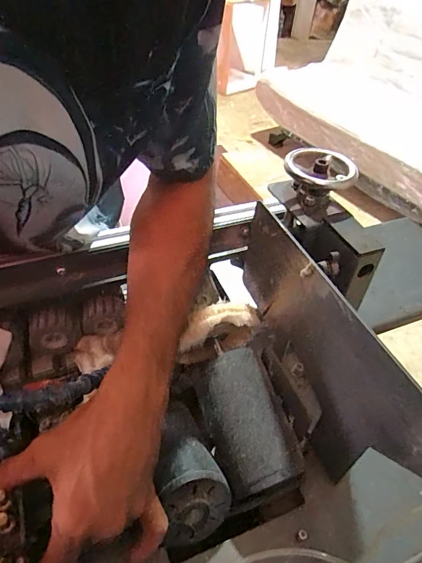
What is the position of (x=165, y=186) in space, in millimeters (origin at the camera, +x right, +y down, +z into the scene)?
(-42, -88, 366)

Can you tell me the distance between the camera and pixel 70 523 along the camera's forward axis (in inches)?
10.50

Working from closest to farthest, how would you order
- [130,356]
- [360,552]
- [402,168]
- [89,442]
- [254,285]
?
[89,442] → [130,356] → [360,552] → [254,285] → [402,168]

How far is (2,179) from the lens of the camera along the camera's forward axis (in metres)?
0.240

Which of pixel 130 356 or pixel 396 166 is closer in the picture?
pixel 130 356

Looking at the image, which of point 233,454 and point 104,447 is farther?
point 233,454

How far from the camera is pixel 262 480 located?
1.149 feet

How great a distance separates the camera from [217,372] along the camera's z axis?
1.280 feet

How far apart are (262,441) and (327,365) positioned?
0.298ft

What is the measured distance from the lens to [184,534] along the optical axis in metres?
0.357

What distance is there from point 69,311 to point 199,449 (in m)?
0.209

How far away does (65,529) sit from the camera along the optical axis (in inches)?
10.55

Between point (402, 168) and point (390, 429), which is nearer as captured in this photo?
point (390, 429)

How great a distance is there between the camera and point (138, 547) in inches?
12.73

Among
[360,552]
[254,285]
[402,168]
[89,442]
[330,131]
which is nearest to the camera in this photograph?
[89,442]

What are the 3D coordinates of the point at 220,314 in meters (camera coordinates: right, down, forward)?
(0.009, 0.033, 0.399)

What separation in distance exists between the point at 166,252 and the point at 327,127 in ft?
7.364

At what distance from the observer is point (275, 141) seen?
2.610 meters

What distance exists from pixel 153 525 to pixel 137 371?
12.9 centimetres

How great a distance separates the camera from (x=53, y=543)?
27.5 cm

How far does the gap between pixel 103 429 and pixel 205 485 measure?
0.114m

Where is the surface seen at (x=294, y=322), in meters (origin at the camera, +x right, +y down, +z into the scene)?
(0.083, 0.041, 0.394)

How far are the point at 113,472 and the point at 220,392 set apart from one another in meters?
0.130
